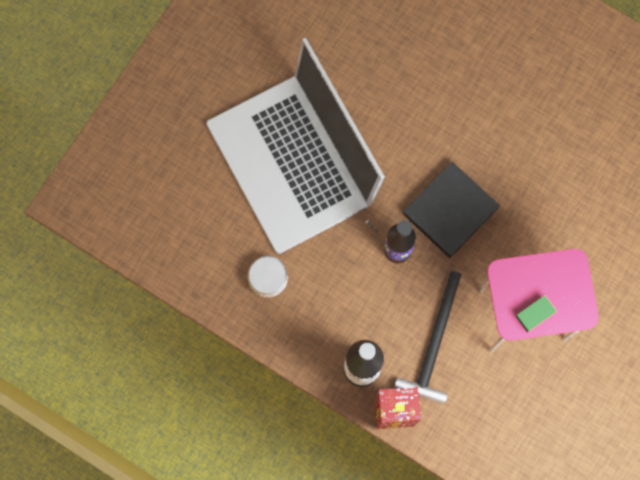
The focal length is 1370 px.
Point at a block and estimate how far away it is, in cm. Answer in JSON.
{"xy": [536, 314], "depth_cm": 264.7}
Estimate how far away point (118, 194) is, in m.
3.002
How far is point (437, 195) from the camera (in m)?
2.976
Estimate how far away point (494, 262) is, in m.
2.696
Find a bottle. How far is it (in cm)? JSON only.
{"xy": [399, 242], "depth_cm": 281.2}
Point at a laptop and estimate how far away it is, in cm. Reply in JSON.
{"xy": [298, 155], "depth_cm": 301.0}
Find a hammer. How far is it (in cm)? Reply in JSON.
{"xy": [434, 345], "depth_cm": 291.2}
